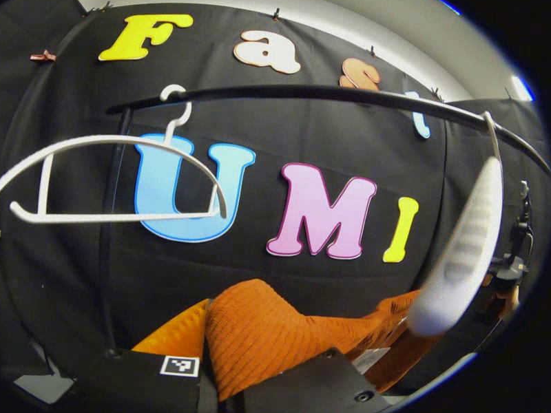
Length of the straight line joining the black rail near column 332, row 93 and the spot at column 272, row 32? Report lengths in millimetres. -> I get 728 mm.
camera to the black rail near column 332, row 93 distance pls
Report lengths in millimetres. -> Approximately 181 mm.
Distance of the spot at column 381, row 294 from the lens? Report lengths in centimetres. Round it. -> 81 cm, roughly.
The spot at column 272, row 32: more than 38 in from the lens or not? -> no
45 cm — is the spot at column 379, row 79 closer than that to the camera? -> no
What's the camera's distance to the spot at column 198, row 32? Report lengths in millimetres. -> Somewhere near 493 mm.
